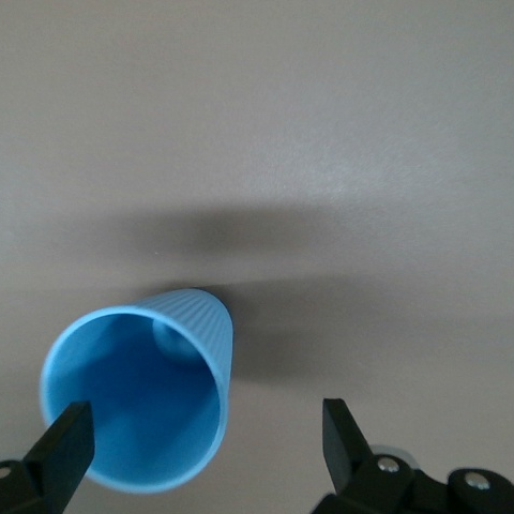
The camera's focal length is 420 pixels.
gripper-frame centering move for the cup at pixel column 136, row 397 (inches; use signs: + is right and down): (-1.7, 1.0)
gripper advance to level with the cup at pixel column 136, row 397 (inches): 2.6
